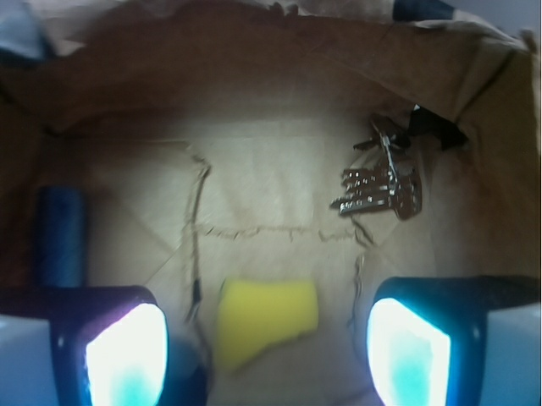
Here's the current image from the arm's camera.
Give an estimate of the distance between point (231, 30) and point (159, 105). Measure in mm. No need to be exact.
71 mm
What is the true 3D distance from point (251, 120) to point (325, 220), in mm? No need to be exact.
82 mm
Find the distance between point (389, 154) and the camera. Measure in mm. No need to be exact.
184 mm
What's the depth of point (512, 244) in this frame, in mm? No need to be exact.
138 mm
